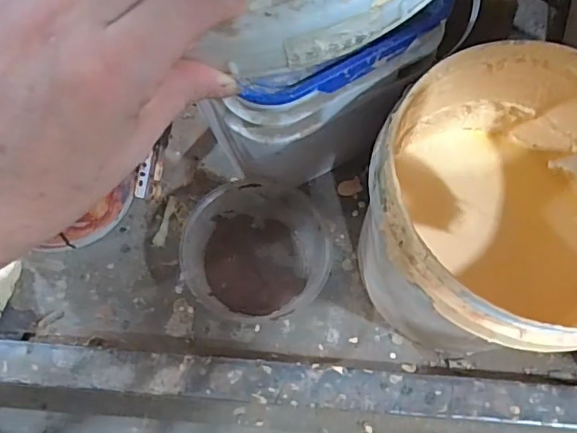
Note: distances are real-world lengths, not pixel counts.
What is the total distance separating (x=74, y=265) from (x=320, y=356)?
0.884 feet

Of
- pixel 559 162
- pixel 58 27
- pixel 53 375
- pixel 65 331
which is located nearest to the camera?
pixel 58 27

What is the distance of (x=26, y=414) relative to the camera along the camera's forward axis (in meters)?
0.501

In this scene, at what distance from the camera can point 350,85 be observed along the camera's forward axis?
0.429m

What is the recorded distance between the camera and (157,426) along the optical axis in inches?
19.94

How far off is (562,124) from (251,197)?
30.2 cm

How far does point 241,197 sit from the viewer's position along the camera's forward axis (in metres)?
0.568

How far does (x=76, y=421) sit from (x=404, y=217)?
0.364 m

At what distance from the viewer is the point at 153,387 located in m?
0.482

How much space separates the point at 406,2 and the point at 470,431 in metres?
0.437

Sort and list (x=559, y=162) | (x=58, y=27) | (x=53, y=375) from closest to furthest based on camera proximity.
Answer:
(x=58, y=27) → (x=559, y=162) → (x=53, y=375)

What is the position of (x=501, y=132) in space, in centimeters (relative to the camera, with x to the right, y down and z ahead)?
(20.7, -8.2, 53.0)

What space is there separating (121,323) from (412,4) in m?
0.434

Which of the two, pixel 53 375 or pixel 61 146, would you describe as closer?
pixel 61 146

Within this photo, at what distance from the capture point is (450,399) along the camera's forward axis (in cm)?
48.9

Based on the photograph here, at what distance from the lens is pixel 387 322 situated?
1.809ft

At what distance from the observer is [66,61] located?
0.161 m

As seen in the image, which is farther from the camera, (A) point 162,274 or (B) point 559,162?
(A) point 162,274

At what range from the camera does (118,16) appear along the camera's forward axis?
167 millimetres

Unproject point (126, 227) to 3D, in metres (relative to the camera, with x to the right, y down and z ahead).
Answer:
(-0.174, 0.011, 0.577)

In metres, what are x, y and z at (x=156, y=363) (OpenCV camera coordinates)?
(-0.119, 0.133, 0.487)

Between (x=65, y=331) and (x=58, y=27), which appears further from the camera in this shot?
(x=65, y=331)

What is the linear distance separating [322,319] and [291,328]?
33mm
